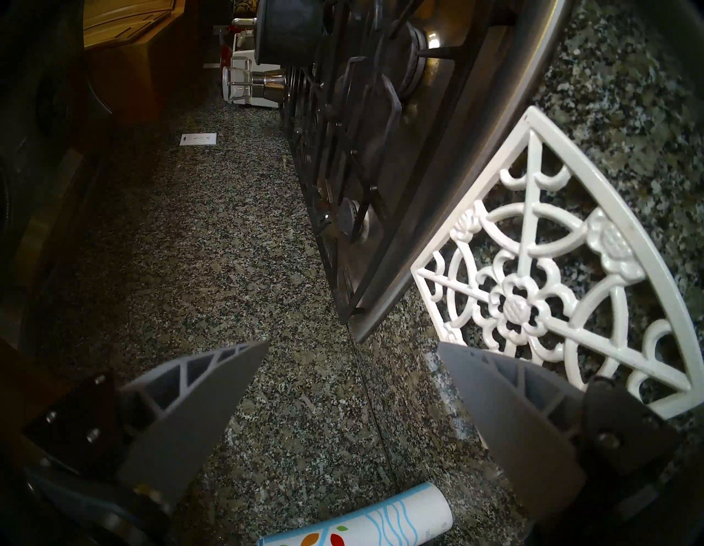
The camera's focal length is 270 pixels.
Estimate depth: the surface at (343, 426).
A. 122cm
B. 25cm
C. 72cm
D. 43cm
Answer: D
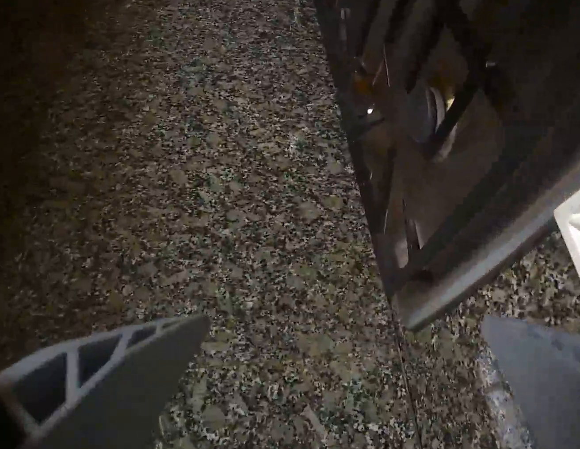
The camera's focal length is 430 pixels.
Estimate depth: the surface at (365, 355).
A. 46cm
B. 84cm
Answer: A
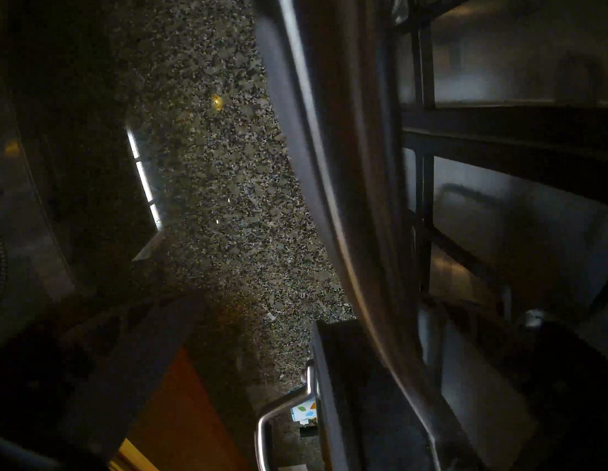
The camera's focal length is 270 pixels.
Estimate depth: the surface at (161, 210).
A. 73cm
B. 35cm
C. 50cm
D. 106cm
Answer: C
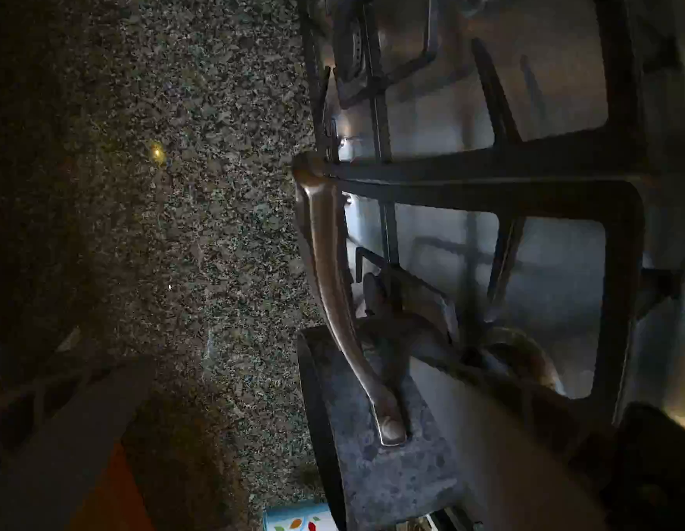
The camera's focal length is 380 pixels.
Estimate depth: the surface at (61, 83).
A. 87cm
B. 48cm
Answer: B
